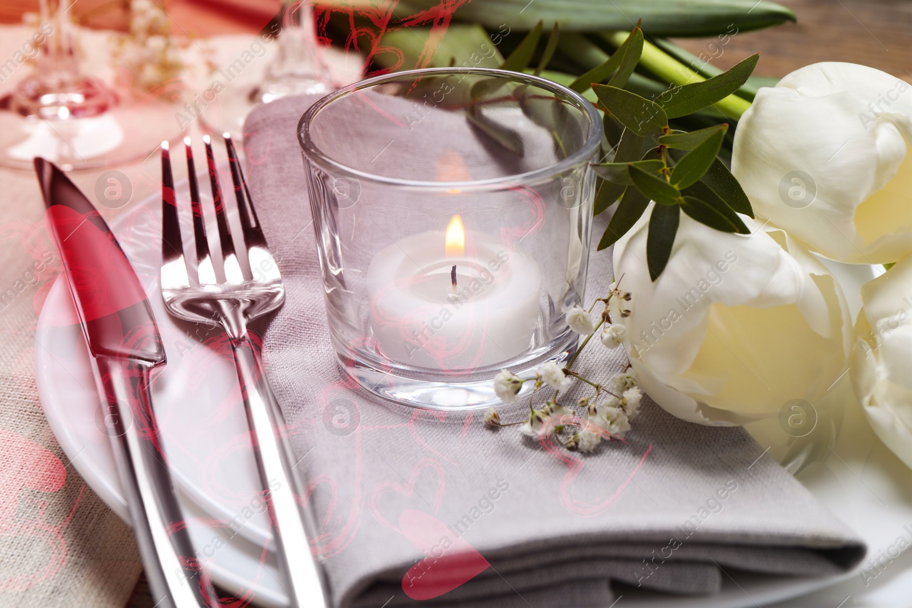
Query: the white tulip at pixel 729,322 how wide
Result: 48mm
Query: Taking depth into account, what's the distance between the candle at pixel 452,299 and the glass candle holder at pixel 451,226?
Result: 17mm
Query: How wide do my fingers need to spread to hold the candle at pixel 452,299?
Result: 38mm
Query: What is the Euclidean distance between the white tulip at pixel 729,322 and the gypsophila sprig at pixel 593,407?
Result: 33mm
